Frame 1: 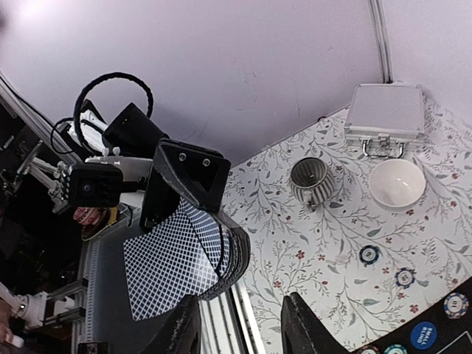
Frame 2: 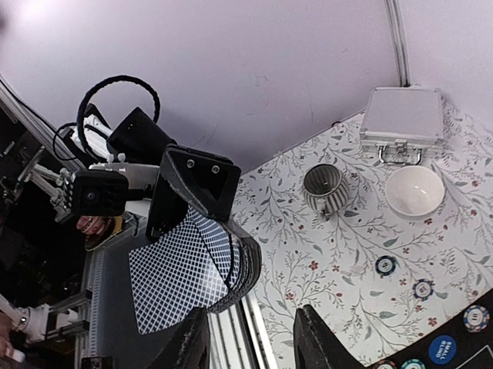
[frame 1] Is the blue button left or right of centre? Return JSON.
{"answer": "right"}
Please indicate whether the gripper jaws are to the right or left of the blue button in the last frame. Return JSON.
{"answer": "left"}
